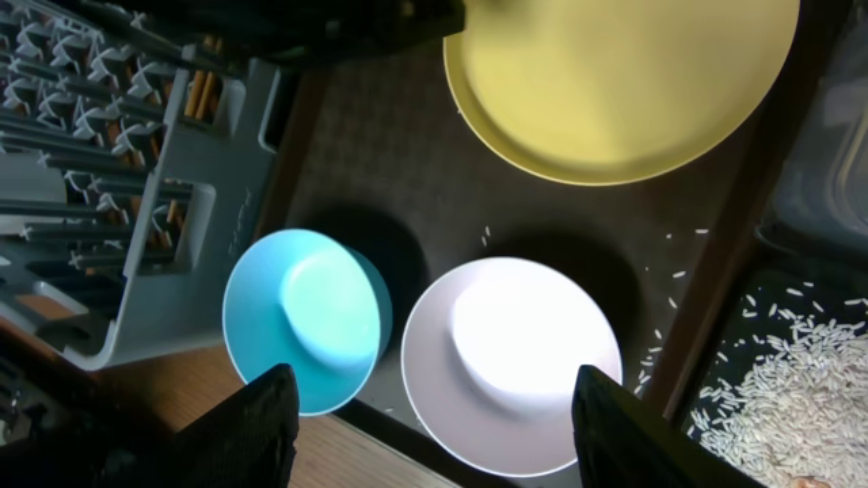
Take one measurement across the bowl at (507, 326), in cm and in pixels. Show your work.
Physical size ~ 12.1 cm
Edge pixels: (454, 455), (558, 272)
Size in pixels = sqrt((558 - 454)**2 + (455 - 272)**2) = 210 px
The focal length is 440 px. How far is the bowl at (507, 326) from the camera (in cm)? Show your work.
Distance from the camera = focal length * physical size / size in pixels = 440 * 12.1 / 210 = 25.4 cm
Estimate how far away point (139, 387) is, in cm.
39.2
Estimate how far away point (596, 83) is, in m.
0.26
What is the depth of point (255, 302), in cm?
32.1
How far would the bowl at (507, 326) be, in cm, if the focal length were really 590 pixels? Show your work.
Distance from the camera = focal length * physical size / size in pixels = 590 * 12.1 / 210 = 34.0 cm
